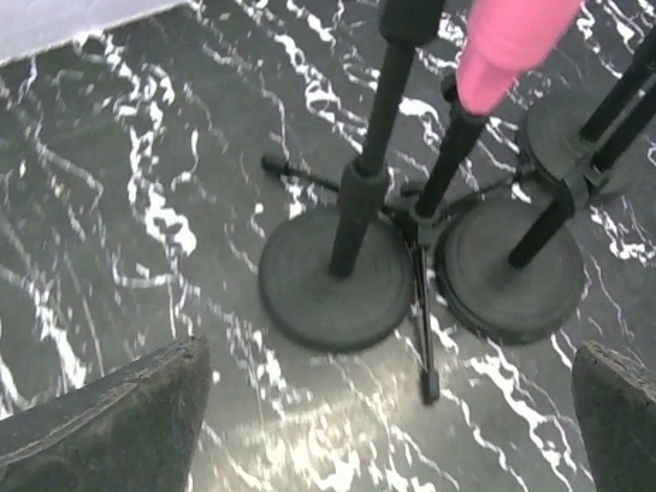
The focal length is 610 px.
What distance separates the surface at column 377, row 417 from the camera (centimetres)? about 40 cm
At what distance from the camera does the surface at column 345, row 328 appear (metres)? about 0.41 m
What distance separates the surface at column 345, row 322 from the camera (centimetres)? about 41 cm
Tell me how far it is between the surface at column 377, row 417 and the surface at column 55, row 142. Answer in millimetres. about 301 mm
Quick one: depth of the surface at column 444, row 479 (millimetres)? about 387 mm
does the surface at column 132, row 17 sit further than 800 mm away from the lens no
